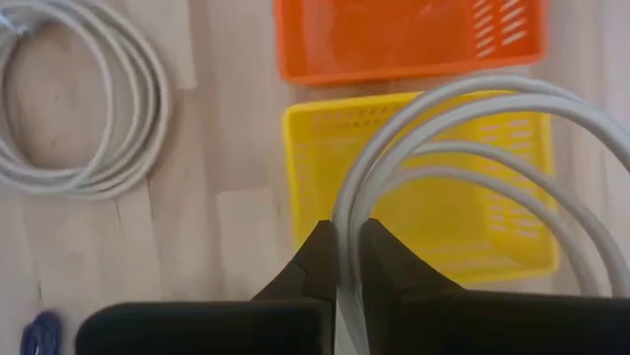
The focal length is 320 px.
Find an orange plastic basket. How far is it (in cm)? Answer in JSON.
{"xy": [348, 39], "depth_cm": 23.4}
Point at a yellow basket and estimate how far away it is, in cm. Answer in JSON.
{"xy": [467, 230], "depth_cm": 23.7}
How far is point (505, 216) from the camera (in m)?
0.222
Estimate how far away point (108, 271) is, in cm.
24.4
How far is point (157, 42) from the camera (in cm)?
23.6
